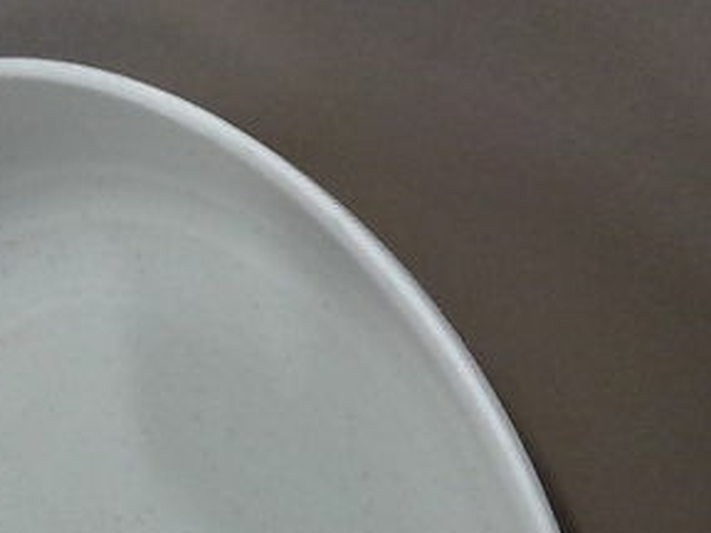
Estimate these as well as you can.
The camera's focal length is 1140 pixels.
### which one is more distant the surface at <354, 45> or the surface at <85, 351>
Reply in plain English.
My answer is the surface at <85, 351>.

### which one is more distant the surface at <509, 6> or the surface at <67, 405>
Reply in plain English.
My answer is the surface at <67, 405>.

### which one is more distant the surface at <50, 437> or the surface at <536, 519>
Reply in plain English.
My answer is the surface at <50, 437>.

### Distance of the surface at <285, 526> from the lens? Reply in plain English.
Estimated at 19.6 centimeters.

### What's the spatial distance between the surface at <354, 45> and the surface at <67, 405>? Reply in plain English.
About 8.9 centimeters.

